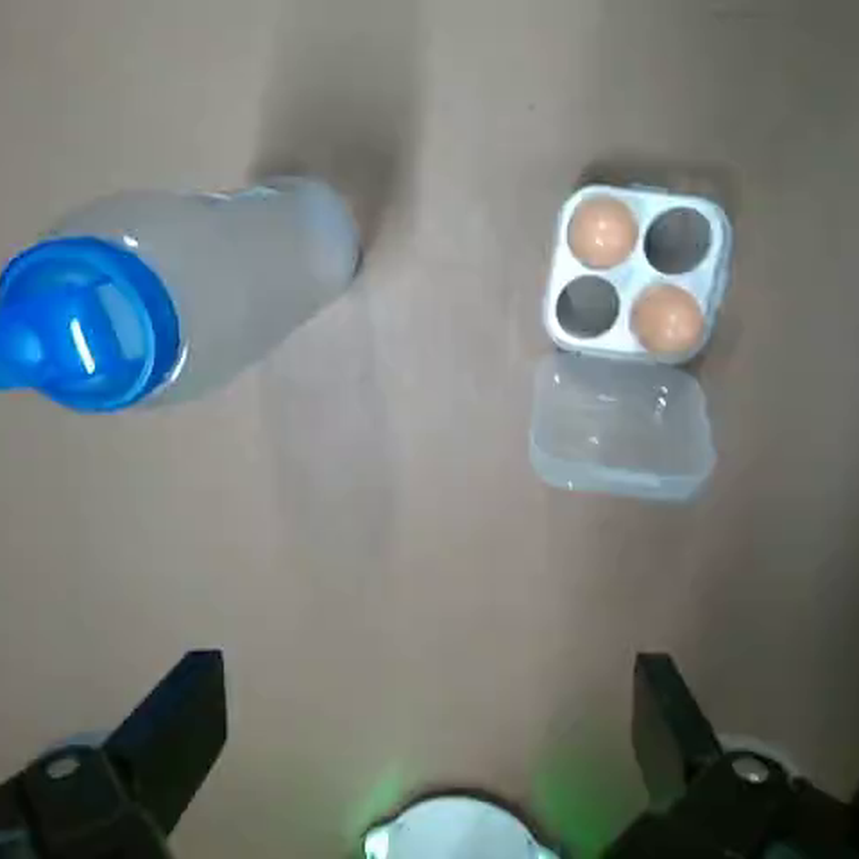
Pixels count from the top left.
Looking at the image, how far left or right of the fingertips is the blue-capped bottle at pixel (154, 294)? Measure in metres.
0.105 m to the left.
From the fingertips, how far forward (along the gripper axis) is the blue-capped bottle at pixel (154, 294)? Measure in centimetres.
9.9 cm.
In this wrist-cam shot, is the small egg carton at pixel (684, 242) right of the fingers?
Yes.
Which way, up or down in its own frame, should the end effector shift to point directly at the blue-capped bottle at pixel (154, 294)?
Up.
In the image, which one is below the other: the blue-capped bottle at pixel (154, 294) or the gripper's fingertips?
The gripper's fingertips.
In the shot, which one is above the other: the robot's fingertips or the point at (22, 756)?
The robot's fingertips.
